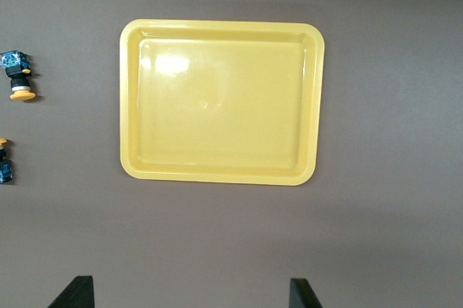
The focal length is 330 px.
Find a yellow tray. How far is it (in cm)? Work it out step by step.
Position in the image: (219, 106)
Edges: (120, 99), (319, 105)
Span in pixels = sqrt((319 - 120)^2 + (105 - 99)^2) = 199 px
Real span ≈ 33.7 cm
Depth = focal length * real span / span in pixels = 330 * 33.7 / 199 = 55.9 cm
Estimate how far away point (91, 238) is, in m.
0.630
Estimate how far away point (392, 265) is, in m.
0.610
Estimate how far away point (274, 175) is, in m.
0.585
